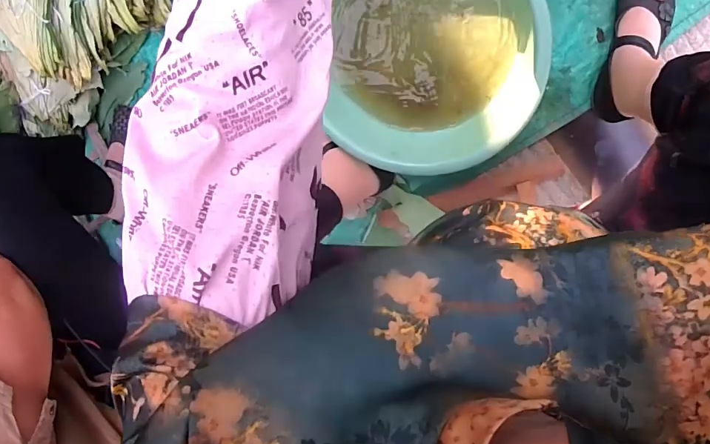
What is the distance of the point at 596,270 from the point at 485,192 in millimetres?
469

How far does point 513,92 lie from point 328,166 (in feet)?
0.918

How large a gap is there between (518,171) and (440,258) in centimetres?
44.3

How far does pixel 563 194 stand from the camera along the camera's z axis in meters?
0.657

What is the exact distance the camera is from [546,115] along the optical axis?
0.583 metres

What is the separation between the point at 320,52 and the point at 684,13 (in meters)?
0.555

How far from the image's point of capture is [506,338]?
9.13 inches

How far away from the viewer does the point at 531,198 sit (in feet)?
2.138

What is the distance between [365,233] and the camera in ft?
2.601

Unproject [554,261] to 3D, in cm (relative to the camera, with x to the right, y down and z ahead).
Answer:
(10.8, 2.4, 23.4)

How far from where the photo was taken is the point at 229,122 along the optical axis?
22.5cm

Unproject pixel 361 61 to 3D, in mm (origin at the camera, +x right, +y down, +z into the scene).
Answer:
(4, -222, 614)

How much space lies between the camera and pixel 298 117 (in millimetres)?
240

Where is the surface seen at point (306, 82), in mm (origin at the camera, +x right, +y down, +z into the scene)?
(-30, -78, 252)

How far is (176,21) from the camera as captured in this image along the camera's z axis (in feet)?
0.703

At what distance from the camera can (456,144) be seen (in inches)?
23.07

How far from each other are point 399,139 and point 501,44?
7.57 inches

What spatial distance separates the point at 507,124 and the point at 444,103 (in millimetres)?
128
